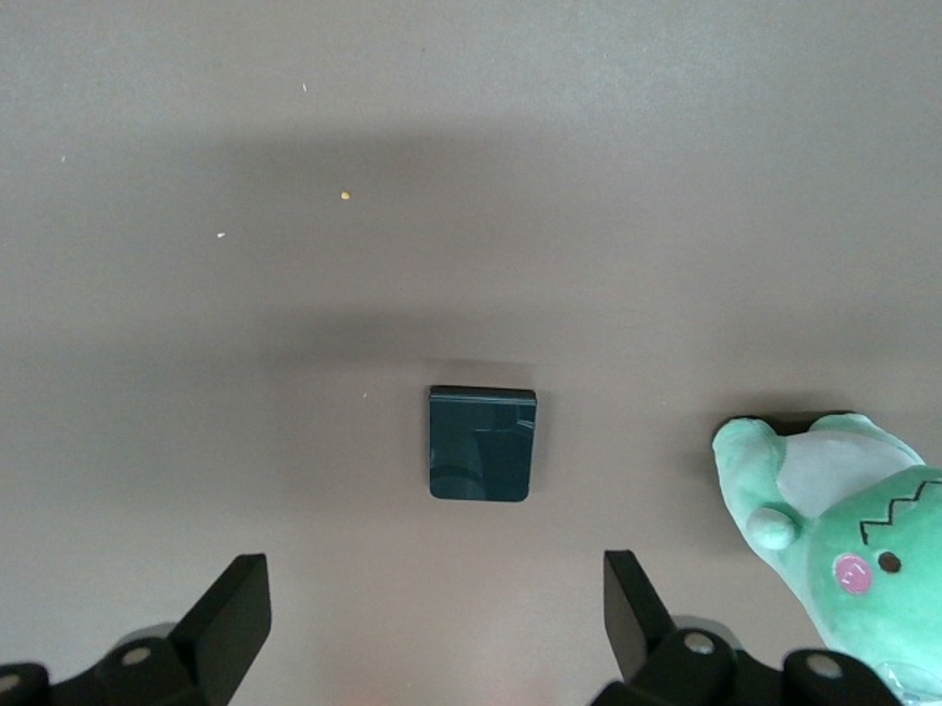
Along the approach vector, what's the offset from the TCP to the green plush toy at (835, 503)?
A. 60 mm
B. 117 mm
B. 117 mm
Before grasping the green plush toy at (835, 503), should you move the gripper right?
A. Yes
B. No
A. Yes
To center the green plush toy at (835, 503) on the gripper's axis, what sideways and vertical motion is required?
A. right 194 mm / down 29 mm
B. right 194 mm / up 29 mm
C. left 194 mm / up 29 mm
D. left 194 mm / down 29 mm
A. right 194 mm / down 29 mm
